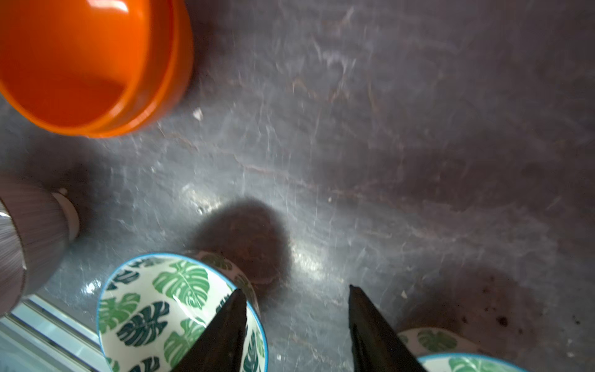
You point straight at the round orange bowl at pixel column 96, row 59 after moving 144 millimeters to the left and 95 millimeters up.
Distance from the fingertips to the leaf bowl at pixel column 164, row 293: 139 millimeters.
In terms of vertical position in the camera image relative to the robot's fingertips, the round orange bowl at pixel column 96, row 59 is further up.
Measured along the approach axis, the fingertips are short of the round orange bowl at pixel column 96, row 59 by 107 millimeters.
